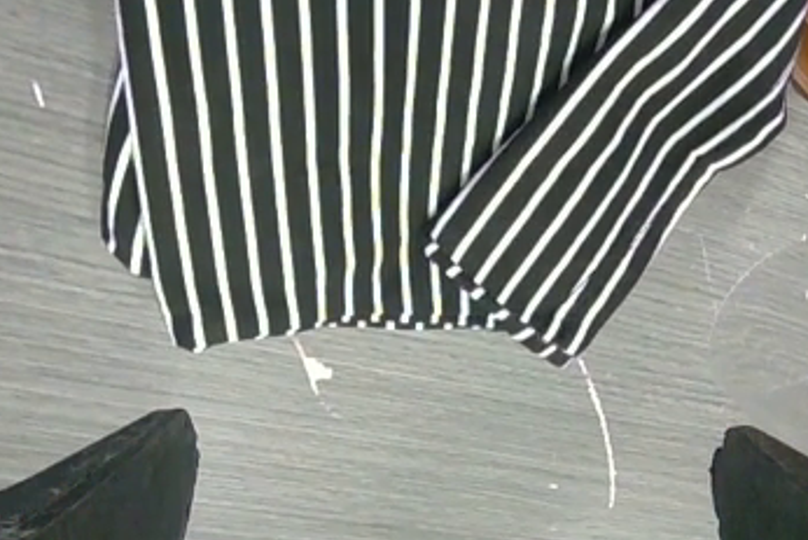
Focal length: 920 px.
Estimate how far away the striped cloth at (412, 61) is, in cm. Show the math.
Actual span ≈ 18.3 cm
Edges: (122, 61), (790, 61)
Span in pixels = 790 − 122 = 668 px
Distance = focal length × actual span ÷ span in pixels = 920 × 18.3 ÷ 668 = 25.2 cm
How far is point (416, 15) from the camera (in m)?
0.24
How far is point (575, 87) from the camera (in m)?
0.26
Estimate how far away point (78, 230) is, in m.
0.27
